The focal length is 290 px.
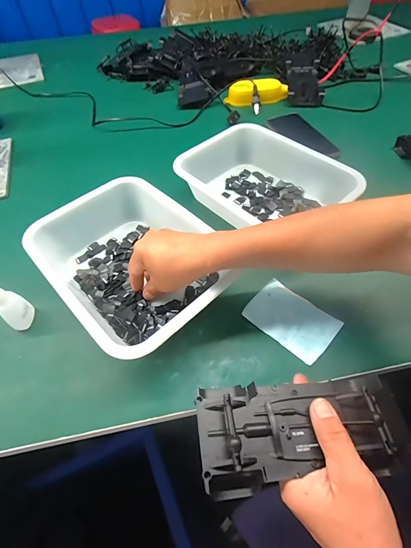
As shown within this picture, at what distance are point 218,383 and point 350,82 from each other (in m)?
0.784

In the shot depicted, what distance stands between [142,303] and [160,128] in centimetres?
43.9

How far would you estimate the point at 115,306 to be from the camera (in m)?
0.369

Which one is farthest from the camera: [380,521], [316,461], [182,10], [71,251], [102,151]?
[182,10]

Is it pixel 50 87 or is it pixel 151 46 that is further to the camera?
pixel 151 46

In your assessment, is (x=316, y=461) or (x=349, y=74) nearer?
(x=316, y=461)

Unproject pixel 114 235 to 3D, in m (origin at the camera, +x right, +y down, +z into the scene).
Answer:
(-0.142, -0.060, 0.458)

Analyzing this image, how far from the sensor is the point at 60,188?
0.542 meters

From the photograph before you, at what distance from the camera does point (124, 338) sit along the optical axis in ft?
1.117

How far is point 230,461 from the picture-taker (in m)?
0.208

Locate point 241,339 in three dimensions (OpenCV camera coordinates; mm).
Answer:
(43, 78, 349)

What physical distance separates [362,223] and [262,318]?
0.156 metres

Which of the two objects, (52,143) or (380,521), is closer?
(380,521)

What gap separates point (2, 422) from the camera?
12.16 inches

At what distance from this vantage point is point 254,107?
651 millimetres

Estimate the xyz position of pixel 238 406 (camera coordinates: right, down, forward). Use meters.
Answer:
(0.027, 0.108, 0.238)

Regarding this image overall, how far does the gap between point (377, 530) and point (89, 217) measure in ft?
1.456

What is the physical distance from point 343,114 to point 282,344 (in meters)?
0.586

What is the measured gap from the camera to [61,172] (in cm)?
56.3

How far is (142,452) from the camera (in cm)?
55.0

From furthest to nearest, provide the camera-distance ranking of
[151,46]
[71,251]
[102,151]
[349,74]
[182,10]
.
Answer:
[182,10] > [151,46] > [349,74] > [102,151] > [71,251]

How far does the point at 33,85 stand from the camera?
0.790 meters

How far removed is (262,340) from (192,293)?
4.16 inches
